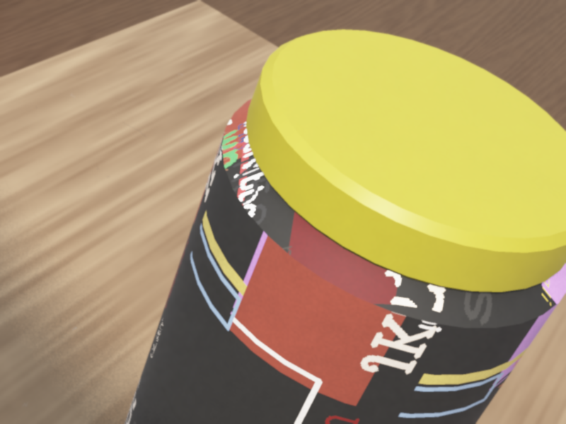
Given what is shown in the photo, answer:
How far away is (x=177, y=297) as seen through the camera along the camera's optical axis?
0.23 m

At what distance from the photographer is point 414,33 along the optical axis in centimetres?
237.2

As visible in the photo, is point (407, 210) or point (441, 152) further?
point (441, 152)

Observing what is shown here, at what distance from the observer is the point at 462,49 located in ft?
7.83

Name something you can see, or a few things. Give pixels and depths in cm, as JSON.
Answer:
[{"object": "jar", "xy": [364, 244], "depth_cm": 18.7}]

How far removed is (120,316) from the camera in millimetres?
348

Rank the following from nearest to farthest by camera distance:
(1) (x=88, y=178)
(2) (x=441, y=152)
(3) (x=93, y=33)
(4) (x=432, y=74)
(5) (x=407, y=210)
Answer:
(5) (x=407, y=210) → (2) (x=441, y=152) → (4) (x=432, y=74) → (1) (x=88, y=178) → (3) (x=93, y=33)

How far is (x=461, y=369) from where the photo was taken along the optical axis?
0.20 metres

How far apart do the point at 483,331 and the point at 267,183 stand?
0.178ft

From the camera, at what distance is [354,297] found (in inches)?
7.47

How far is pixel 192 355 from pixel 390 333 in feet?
0.18

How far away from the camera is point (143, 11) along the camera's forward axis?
201.7 centimetres

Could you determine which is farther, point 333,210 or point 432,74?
point 432,74

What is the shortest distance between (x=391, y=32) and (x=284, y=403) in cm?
219.5

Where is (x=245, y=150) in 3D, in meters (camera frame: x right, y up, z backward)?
(-0.008, 0.014, -0.210)

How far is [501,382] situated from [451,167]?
0.187 feet

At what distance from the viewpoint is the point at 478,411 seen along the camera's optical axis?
226 mm

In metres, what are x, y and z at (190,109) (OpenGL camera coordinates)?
(-0.046, 0.051, -0.471)
